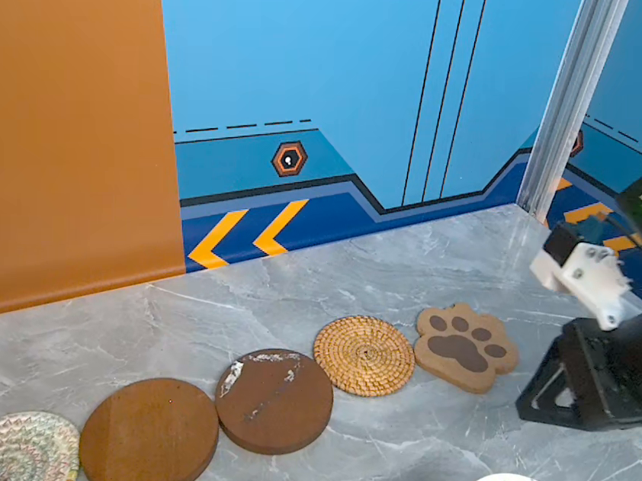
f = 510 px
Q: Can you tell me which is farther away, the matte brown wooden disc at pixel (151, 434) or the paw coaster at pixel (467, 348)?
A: paw coaster
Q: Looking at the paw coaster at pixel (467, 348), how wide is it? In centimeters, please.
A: 11.6
